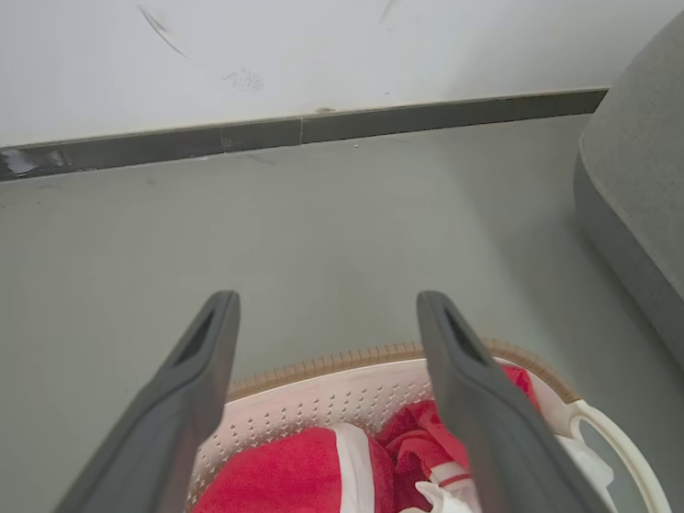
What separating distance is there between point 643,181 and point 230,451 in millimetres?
448

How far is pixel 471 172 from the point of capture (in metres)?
0.657

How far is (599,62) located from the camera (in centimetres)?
69.0

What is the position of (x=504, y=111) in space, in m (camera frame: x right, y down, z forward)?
(0.261, -0.233, 0.722)

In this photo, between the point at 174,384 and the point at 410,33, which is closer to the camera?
the point at 174,384

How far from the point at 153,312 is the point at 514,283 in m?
0.423

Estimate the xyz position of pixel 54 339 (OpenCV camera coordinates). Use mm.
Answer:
(-293, 84, 440)

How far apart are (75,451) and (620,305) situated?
0.616 m

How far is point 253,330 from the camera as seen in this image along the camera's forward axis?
0.471m

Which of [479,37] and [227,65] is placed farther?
[479,37]

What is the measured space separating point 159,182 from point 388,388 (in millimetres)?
420

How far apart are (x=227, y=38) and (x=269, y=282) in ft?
0.926

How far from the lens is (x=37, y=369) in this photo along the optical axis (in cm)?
42.0

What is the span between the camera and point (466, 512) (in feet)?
0.807

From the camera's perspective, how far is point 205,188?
1.915ft

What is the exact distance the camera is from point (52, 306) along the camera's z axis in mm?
460

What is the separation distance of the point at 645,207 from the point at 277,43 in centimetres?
43.6

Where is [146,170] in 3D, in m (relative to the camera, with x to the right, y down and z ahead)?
(-0.261, -0.115, 0.592)

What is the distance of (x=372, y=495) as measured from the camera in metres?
0.307

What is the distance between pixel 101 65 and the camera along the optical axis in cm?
49.1

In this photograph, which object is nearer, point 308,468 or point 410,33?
point 308,468

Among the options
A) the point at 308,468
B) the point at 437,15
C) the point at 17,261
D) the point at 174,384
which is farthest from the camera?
the point at 437,15

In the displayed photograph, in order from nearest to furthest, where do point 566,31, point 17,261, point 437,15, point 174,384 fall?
point 174,384
point 17,261
point 437,15
point 566,31
